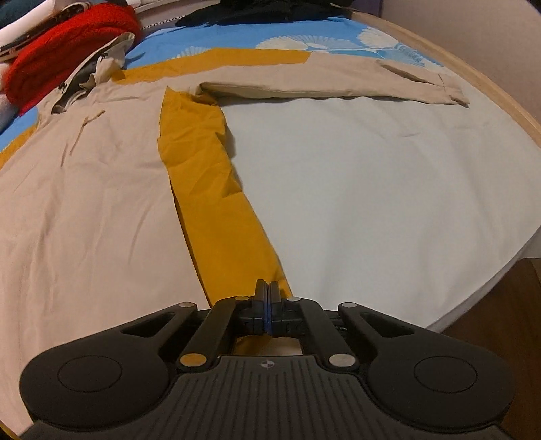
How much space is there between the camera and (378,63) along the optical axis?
1.306 ft

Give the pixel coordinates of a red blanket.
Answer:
[64, 47]

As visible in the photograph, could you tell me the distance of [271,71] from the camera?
35.5cm

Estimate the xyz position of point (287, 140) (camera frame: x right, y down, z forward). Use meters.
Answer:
(0.021, -0.102, 0.289)

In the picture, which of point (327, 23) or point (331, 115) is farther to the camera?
point (327, 23)

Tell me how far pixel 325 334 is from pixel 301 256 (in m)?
0.135

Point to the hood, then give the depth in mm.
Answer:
(94, 64), 427 mm

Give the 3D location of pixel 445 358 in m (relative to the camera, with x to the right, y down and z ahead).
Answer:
(0.046, 0.035, 0.048)

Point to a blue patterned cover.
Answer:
[304, 34]

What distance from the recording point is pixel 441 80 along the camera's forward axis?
39.2cm

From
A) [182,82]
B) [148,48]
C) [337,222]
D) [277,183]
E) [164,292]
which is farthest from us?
[148,48]

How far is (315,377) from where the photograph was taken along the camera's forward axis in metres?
0.050

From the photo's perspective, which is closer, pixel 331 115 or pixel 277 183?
pixel 277 183

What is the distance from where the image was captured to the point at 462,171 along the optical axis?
253mm

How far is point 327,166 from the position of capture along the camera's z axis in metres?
0.262

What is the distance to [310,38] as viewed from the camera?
1.784 ft

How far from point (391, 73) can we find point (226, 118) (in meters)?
0.335

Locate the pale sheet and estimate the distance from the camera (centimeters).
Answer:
[388, 189], 23.9 centimeters

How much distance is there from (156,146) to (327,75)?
29.5 centimetres

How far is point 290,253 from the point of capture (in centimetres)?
20.5

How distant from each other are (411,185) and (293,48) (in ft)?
1.513
